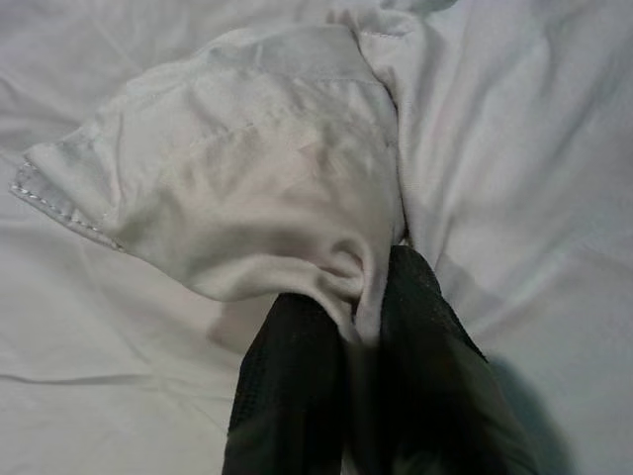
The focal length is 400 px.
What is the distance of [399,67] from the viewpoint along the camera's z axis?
128 millimetres

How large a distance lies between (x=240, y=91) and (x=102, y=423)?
0.568 feet

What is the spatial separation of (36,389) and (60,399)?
0.64 inches

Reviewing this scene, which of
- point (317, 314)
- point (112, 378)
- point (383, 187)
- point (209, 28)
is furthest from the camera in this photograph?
point (209, 28)

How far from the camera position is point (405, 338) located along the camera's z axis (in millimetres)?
62

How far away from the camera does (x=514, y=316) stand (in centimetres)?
10.4

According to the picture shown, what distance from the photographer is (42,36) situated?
0.928ft

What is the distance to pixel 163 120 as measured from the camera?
10.6cm

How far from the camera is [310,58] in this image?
0.125 meters

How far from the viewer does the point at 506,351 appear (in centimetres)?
10.3

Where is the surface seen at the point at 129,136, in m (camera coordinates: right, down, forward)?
(-0.053, -0.028, 0.110)

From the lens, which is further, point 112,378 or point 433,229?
point 112,378

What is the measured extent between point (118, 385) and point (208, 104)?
151 millimetres

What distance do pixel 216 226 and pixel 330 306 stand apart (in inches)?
1.27

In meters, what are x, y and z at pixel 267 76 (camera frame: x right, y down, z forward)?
(-0.014, -0.043, 0.108)

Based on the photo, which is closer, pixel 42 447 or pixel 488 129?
pixel 488 129

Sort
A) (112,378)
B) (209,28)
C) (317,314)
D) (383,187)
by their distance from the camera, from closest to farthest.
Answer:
(317,314), (383,187), (112,378), (209,28)

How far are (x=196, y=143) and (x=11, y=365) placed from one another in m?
0.194

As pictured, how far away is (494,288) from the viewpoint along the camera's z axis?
10.5 cm

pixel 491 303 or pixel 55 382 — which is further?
pixel 55 382

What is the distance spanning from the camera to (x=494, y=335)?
0.104 m

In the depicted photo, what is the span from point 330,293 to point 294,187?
0.025 meters

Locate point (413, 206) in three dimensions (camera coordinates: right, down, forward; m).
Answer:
(0.025, -0.009, 0.110)
